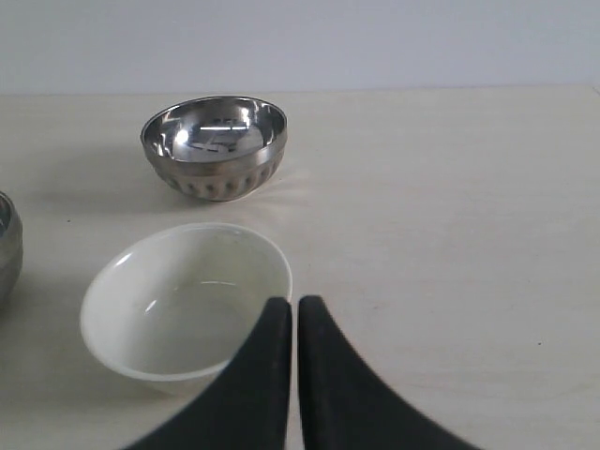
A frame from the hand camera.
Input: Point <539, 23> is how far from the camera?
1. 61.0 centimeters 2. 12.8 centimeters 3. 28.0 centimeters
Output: 1
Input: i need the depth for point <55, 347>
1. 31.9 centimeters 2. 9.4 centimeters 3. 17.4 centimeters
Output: 1
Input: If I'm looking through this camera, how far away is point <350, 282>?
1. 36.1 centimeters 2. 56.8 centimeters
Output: 1
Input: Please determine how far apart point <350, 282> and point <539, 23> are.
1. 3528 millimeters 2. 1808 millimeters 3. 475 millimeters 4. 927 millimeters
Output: 3
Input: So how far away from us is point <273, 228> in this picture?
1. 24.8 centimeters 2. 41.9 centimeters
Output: 2
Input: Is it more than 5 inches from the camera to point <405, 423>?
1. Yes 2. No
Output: 2
